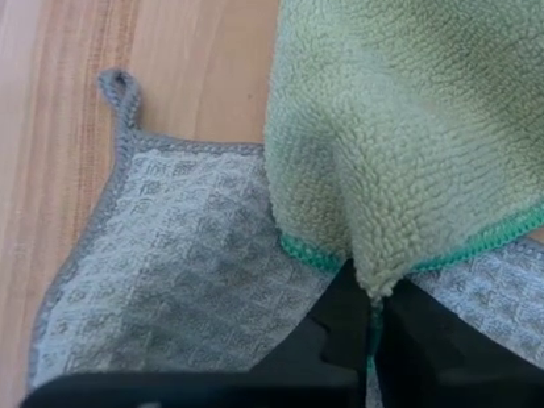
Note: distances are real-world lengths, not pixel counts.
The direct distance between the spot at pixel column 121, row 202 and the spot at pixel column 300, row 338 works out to 6 cm.
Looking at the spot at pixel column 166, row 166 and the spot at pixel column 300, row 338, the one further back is the spot at pixel column 166, row 166.
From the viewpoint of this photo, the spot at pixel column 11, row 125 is 14 cm away.
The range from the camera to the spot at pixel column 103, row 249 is 10 cm.
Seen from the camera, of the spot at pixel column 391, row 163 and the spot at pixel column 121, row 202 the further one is the spot at pixel column 121, row 202.
